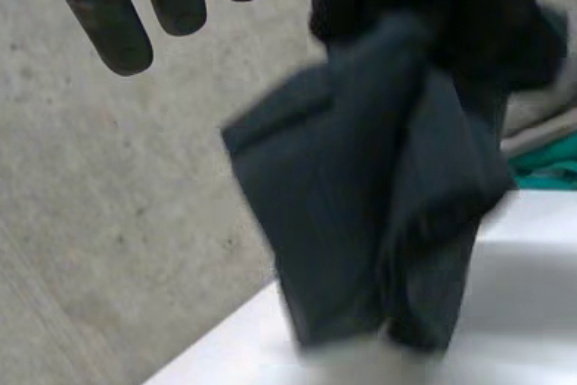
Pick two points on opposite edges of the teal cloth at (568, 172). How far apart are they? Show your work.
Physical size: about 5.4 cm
Opposite edges: (556, 142), (576, 189)
Size in pixels = sqrt((576 - 556)^2 + (189 - 142)^2) = 51 px
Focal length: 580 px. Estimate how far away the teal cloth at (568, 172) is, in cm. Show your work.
Depth = focal length * physical size / size in pixels = 580 * 5.4 / 51 = 61.4 cm
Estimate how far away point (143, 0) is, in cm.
68.5
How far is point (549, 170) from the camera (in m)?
0.618
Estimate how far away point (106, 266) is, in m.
0.643
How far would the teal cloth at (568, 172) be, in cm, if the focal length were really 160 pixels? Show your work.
Depth = focal length * physical size / size in pixels = 160 * 5.4 / 51 = 16.9 cm
